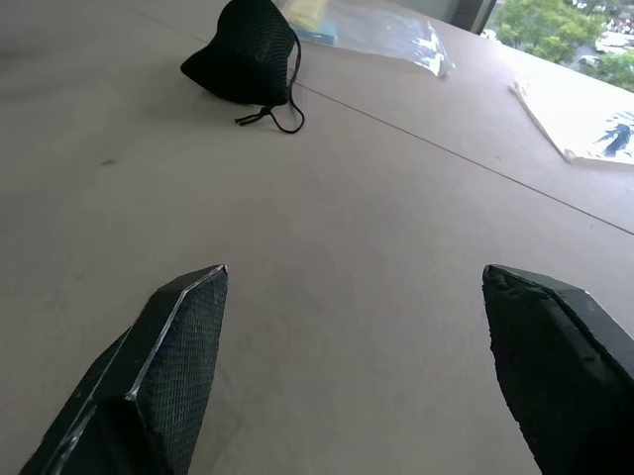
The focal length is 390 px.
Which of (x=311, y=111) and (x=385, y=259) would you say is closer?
(x=385, y=259)

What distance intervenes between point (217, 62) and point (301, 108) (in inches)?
3.17

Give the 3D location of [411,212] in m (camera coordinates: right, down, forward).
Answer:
(0.072, -0.019, 0.284)

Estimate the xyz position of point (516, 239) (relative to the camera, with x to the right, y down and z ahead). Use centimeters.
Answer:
(15.0, 0.1, 28.5)

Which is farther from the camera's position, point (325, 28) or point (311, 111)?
point (325, 28)

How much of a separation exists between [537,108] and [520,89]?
0.157 feet

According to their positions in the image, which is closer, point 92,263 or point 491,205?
point 92,263

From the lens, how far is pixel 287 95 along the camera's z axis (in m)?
0.363

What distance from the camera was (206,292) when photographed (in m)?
0.087

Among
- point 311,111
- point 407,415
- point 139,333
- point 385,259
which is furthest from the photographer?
point 311,111

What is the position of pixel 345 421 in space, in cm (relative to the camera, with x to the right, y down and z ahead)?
(1.4, 7.9, 16.7)

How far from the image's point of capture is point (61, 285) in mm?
186

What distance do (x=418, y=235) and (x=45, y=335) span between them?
0.713ft

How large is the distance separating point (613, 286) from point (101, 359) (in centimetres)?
32.0

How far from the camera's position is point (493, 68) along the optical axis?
539mm

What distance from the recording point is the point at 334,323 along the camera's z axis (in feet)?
0.666

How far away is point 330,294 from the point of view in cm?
21.6

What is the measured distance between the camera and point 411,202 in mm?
292

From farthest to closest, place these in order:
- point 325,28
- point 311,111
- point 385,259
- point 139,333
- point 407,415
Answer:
point 325,28 → point 311,111 → point 385,259 → point 407,415 → point 139,333

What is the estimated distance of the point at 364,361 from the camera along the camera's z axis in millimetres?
190

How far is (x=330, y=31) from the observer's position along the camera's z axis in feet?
1.605

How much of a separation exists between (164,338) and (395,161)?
288mm

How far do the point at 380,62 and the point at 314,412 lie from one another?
0.415 metres
